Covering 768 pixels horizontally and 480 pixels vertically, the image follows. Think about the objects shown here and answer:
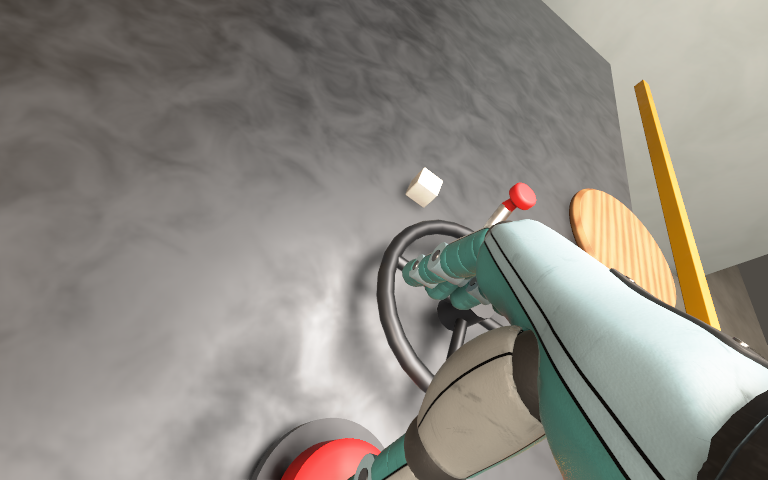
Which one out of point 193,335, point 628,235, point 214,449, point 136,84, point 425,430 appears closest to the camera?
point 425,430

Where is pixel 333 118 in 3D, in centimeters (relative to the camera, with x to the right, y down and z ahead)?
(-6.2, -15.0, 45.6)

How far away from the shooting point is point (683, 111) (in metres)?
2.109

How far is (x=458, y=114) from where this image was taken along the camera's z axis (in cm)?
61.2

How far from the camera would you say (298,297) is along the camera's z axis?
1.068 ft

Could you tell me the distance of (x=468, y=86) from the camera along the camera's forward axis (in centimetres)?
67.8

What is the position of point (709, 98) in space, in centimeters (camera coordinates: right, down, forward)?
(177.8, -77.3, 202.5)

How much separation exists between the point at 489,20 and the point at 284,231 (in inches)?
32.79

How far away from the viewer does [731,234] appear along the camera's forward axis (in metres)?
2.519

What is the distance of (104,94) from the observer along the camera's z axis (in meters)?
0.324

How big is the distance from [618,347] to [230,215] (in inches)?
12.55

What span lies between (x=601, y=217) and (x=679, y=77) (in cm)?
199.8

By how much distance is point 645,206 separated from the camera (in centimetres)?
258.5

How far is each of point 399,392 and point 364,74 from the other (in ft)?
1.401

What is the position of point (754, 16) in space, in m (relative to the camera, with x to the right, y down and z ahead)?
(1.742, -1.051, 1.743)

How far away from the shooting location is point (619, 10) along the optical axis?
6.211 feet

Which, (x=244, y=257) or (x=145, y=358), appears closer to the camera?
(x=145, y=358)

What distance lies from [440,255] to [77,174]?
0.946 feet

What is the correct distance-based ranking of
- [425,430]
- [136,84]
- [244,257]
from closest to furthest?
[425,430], [244,257], [136,84]

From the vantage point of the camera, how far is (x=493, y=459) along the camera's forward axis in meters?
0.097

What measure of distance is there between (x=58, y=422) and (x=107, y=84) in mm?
276

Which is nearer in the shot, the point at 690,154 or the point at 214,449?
the point at 214,449

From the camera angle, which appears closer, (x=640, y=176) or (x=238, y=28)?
(x=238, y=28)
